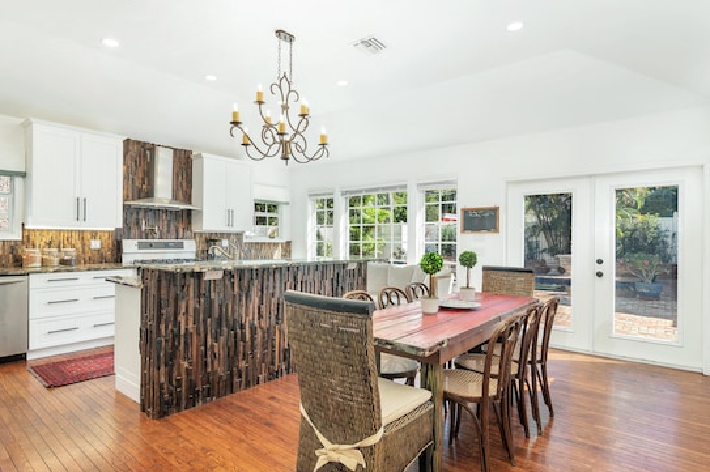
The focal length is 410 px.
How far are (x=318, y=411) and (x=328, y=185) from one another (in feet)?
17.4

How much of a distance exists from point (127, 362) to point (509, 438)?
9.21 feet

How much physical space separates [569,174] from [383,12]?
2.94 m

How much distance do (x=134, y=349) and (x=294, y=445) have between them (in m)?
1.53

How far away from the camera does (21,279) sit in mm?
3941

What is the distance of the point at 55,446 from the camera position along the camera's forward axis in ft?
7.80

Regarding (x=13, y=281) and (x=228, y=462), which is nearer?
(x=228, y=462)

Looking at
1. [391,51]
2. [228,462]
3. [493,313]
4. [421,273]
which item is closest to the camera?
[228,462]

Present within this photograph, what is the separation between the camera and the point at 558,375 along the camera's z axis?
3.92 meters

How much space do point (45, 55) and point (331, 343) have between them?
13.2 ft

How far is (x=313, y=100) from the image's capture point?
4910 mm

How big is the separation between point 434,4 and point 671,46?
1.71 meters

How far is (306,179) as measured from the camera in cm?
716

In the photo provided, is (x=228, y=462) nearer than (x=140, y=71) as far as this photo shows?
Yes

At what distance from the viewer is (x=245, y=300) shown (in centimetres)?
343

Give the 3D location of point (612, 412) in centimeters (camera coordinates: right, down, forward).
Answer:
(188, 129, 312)

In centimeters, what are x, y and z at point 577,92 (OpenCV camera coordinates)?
(218, -142, 414)

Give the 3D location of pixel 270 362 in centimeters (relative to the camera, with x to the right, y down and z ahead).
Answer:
(-77, 114, 365)

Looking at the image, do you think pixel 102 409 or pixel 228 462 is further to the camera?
pixel 102 409

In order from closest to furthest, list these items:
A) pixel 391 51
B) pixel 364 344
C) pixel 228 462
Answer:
pixel 364 344 < pixel 228 462 < pixel 391 51

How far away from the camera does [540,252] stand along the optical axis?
4.95 m

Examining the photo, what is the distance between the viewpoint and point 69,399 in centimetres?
305

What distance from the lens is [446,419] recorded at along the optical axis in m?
3.02
